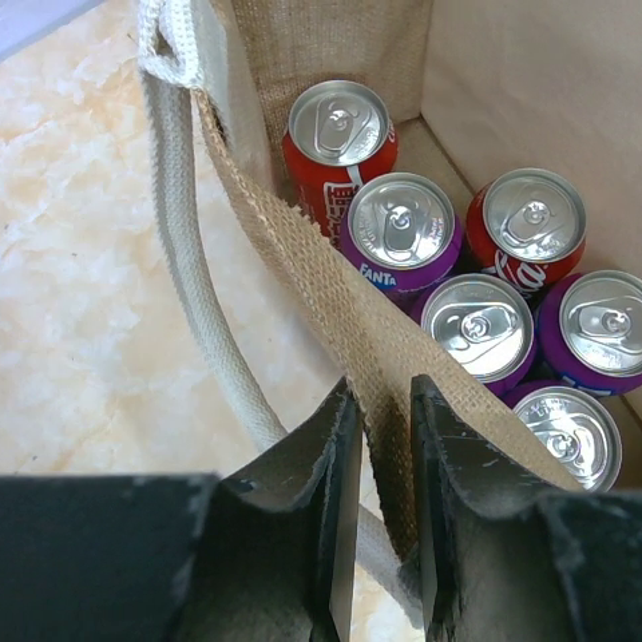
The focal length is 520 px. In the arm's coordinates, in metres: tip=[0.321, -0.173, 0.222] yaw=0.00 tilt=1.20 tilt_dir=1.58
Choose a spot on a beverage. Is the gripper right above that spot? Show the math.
Beverage: pixel (602, 324)
Going straight down, the gripper lands at: (388, 388)
Offset right in the picture ≈ 0.099 m
Offset up in the picture ≈ 0.051 m
Picture right, in the arm's axes = (cos(yaw), sin(yaw)) = (cos(0.00), sin(0.00)) = (1.000, 0.000)
Picture up, in the arm's axes = (-sin(yaw), cos(yaw)) = (0.000, 1.000)
Move = offset right · picture right + offset up · picture up = 0.099 · (1.000, 0.000) + 0.051 · (0.000, 1.000) = (0.099, 0.051) m
Target = tip + move = (0.321, -0.173) + (0.099, 0.051) = (0.420, -0.122) m
Length of the move = √(0.099² + 0.051²) = 0.111 m
Lined up (within 0.02 m)? 0.111 ≥ 0.02, so no
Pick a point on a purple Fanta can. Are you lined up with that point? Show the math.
Purple Fanta can: pixel (403, 233)
Going straight down, the gripper lands at: (388, 388)
Offset right in the picture ≈ 0.003 m
Offset up in the picture ≈ 0.098 m
Picture right, in the arm's axes = (cos(yaw), sin(yaw)) = (cos(0.00), sin(0.00)) = (1.000, 0.000)
Picture up, in the arm's axes = (-sin(yaw), cos(yaw)) = (0.000, 1.000)
Move = offset right · picture right + offset up · picture up = 0.003 · (1.000, 0.000) + 0.098 · (0.000, 1.000) = (0.003, 0.098) m
Target = tip + move = (0.321, -0.173) + (0.003, 0.098) = (0.324, -0.075) m
Length of the move = √(0.003² + 0.098²) = 0.098 m
Lined up (within 0.02 m)? 0.098 ≥ 0.02, so no
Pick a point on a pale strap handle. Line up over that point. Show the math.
Pale strap handle: pixel (169, 74)
Going straight down, the gripper lands at: (388, 388)
Offset right in the picture ≈ -0.053 m
Offset up in the picture ≈ 0.068 m
Picture right, in the arm's axes = (cos(yaw), sin(yaw)) = (cos(0.00), sin(0.00)) = (1.000, 0.000)
Picture up, in the arm's axes = (-sin(yaw), cos(yaw)) = (0.000, 1.000)
Move = offset right · picture right + offset up · picture up = -0.053 · (1.000, 0.000) + 0.068 · (0.000, 1.000) = (-0.053, 0.068) m
Target = tip + move = (0.321, -0.173) + (-0.053, 0.068) = (0.268, -0.105) m
Length of the move = √((-0.053)² + 0.068²) = 0.086 m
Lined up already (within 0.02 m)? 0.086 ≥ 0.02, so no
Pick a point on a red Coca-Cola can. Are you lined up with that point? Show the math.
Red Coca-Cola can: pixel (341, 143)
Going straight down, the gripper lands at: (388, 388)
Offset right in the picture ≈ -0.029 m
Offset up in the picture ≈ 0.149 m
Picture right, in the arm's axes = (cos(yaw), sin(yaw)) = (cos(0.00), sin(0.00)) = (1.000, 0.000)
Picture up, in the arm's axes = (-sin(yaw), cos(yaw)) = (0.000, 1.000)
Move = offset right · picture right + offset up · picture up = -0.029 · (1.000, 0.000) + 0.149 · (0.000, 1.000) = (-0.029, 0.149) m
Target = tip + move = (0.321, -0.173) + (-0.029, 0.149) = (0.292, -0.024) m
Length of the move = √((-0.029)² + 0.149²) = 0.152 m
Lined up (within 0.02 m)? 0.152 ≥ 0.02, so no
